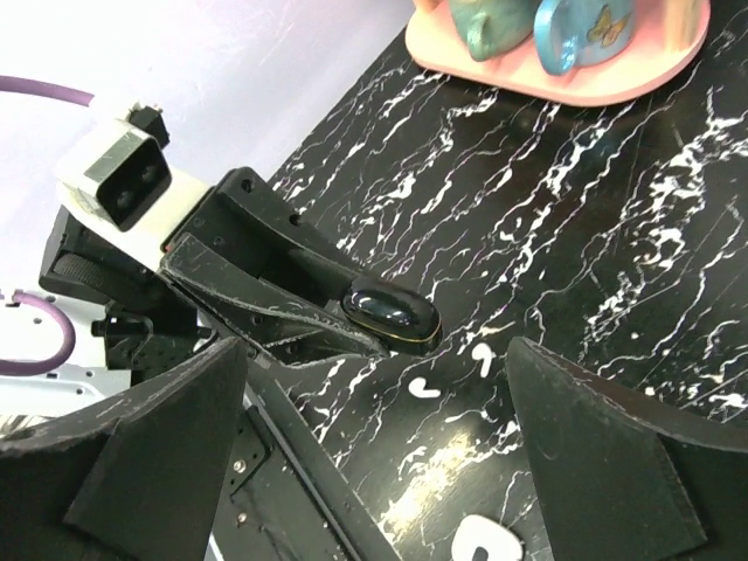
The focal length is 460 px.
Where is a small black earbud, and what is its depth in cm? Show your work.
Location: (395, 314)
Endpoints: (351, 284), (437, 344)
Apparent size = √((437 − 351)² + (344 − 284)²) = 105 px
Real size ≈ 5.2 cm
Distance from the camera = focal length × real size ÷ apparent size = 460 × 5.2 ÷ 105 = 22.8 cm
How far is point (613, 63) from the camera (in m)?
0.486
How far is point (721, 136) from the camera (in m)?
0.432
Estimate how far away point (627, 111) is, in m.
0.490
